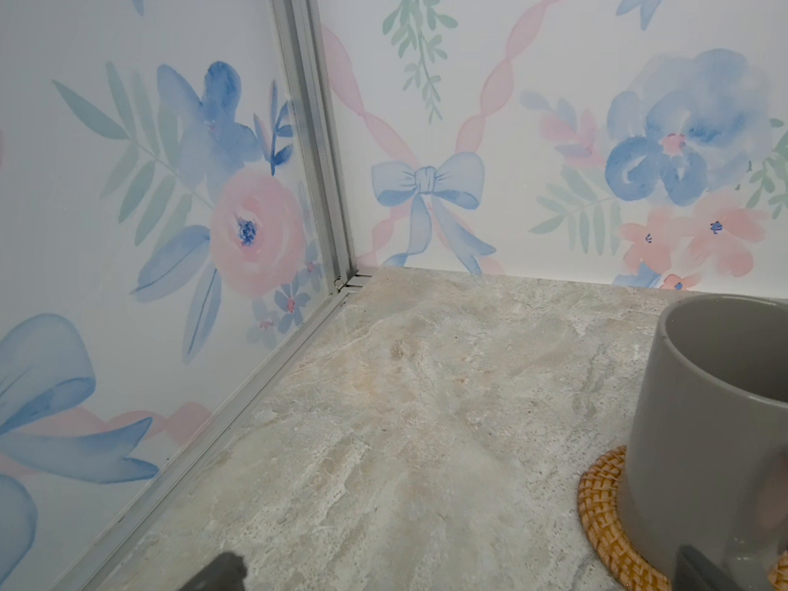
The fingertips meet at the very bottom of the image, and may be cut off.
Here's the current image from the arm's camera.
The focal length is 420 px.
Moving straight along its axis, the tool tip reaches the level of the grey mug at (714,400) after 6.8 cm.
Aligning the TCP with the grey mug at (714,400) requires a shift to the right.
